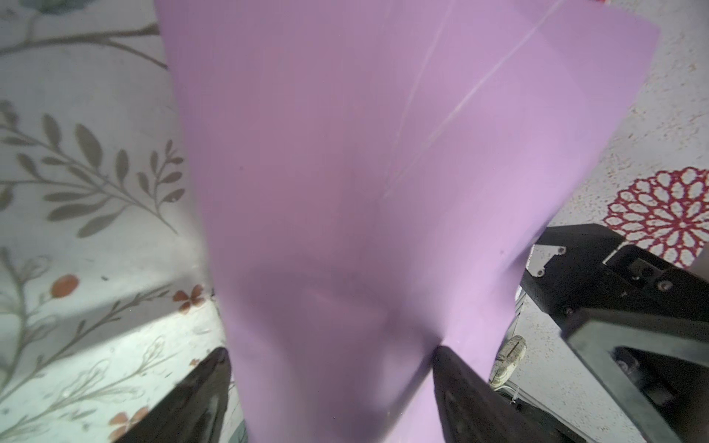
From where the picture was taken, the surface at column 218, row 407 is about 7.8 centimeters away.
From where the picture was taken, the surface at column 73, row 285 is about 8.3 centimeters away.
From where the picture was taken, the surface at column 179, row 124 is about 8.9 centimeters away.
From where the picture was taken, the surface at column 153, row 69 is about 8.1 centimeters away.
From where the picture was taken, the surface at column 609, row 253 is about 15.8 centimeters away.
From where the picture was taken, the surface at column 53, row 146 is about 7.2 centimeters away.
